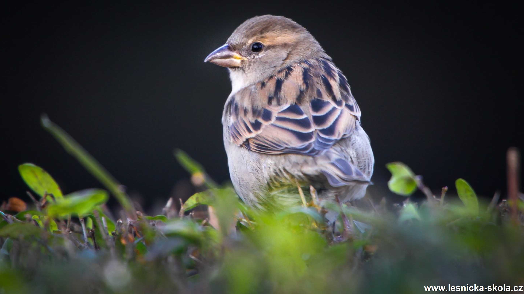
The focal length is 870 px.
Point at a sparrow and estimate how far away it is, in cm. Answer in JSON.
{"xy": [290, 118], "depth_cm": 36.4}
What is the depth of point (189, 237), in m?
0.24
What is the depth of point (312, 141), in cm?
34.5
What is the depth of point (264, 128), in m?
0.36
